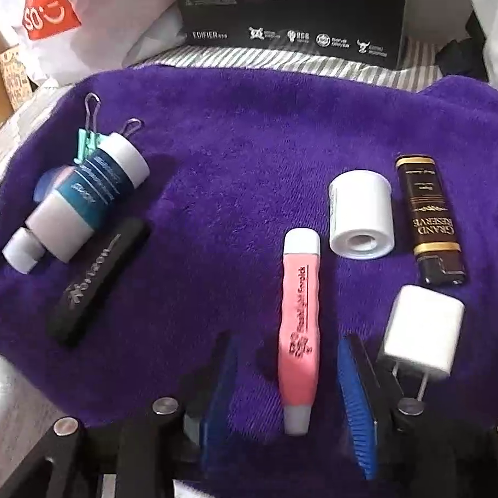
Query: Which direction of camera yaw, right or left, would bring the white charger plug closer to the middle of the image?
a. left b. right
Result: b. right
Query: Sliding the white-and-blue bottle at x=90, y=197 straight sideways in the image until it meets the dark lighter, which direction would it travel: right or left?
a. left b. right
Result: b. right
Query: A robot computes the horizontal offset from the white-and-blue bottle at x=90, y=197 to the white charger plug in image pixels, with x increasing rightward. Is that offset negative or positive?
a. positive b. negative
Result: a. positive
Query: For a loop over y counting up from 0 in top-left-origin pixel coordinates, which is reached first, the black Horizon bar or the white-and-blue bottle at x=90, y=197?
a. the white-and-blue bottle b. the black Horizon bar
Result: a. the white-and-blue bottle
